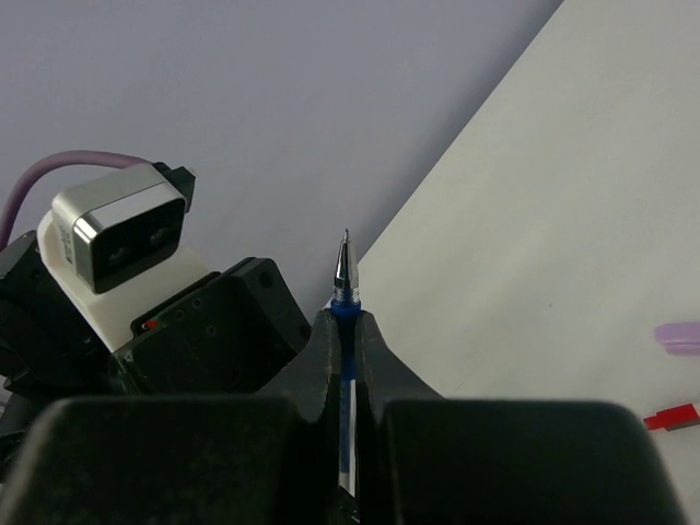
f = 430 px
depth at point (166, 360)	175 mm
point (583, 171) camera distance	467 mm
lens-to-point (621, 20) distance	534 mm
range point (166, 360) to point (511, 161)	500 mm
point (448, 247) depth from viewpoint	556 mm
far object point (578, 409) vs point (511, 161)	Point (511, 161)
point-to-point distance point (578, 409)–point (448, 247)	535 mm
